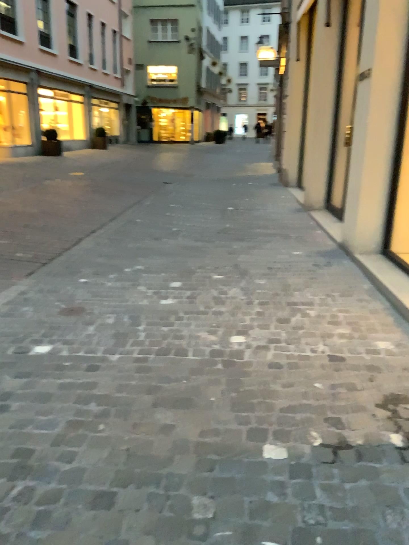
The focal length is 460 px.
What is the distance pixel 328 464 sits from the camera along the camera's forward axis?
1.76m

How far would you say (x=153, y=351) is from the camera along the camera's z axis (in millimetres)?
2688

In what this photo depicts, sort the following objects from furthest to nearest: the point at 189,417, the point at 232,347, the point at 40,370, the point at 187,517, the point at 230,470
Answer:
the point at 232,347 → the point at 40,370 → the point at 189,417 → the point at 230,470 → the point at 187,517

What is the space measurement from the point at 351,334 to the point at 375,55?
8.36 ft

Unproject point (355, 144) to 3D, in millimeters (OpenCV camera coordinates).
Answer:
(1429, -1144, 4277)

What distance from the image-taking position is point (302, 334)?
9.49ft

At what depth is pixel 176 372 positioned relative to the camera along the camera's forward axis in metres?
2.45

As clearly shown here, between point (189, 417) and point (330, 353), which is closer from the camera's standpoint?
point (189, 417)

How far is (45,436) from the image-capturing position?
196 centimetres

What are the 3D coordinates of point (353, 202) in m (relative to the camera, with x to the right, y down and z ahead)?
(1.42, -0.61, 4.32)

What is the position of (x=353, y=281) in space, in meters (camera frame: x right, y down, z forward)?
(1.27, 0.12, 3.85)

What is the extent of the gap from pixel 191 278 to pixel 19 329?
1485 mm

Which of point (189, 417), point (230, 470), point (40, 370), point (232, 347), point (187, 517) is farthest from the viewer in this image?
point (232, 347)

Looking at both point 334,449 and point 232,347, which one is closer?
point 334,449

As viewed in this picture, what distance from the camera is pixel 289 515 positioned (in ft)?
5.03

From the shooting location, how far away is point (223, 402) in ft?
7.16

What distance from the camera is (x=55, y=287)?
3824 millimetres

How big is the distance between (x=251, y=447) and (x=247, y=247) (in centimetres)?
328

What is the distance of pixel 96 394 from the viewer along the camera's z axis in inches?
89.0

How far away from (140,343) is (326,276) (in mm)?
1905

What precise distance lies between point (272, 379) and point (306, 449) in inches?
22.3

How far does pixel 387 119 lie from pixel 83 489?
3774 mm
